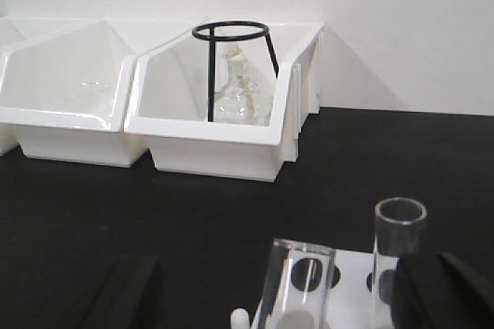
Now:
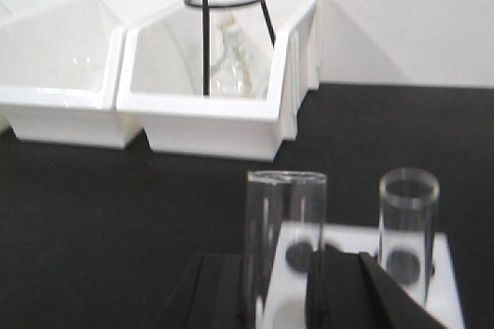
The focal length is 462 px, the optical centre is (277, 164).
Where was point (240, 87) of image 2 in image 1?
[243, 111]
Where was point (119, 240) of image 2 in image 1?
[124, 258]
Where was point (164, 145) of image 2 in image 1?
[169, 165]
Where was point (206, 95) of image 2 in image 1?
[211, 121]
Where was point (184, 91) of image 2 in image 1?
[189, 116]
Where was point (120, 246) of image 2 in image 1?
[125, 263]
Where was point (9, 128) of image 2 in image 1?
[18, 145]
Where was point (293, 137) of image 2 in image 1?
[293, 159]
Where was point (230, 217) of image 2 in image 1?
[232, 237]
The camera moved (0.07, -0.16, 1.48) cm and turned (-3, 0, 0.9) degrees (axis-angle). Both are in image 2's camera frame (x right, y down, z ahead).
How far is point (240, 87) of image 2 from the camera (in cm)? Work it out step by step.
In image 1: (243, 111)
Lens distortion: small
Without the rotation = (243, 111) rotated by (3, 0, -0.9) degrees = (242, 87)
Parallax in x = 242 - 240 = 2 px, too small to triangulate
Depth ~ 49.9 cm
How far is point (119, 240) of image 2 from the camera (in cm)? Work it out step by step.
In image 1: (124, 258)
Lens distortion: small
Without the rotation = (124, 258) rotated by (3, 0, -0.9) degrees = (127, 235)
Parallax in x = 127 - 119 = 8 px, too small to triangulate
Depth ~ 34.7 cm
